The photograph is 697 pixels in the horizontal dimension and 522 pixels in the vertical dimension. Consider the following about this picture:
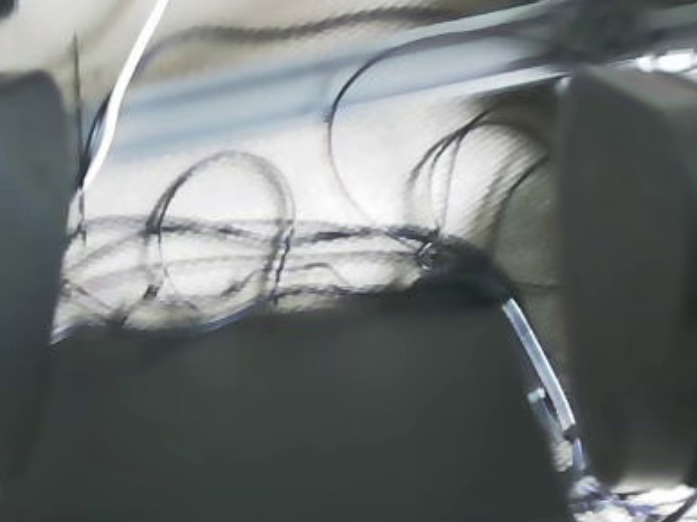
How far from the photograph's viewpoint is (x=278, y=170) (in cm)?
55.4

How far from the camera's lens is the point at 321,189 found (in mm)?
553

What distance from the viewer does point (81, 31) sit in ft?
1.812

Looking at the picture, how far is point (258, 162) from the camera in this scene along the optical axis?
554 mm

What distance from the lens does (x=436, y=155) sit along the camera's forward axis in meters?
0.542

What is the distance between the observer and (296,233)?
22.09 inches
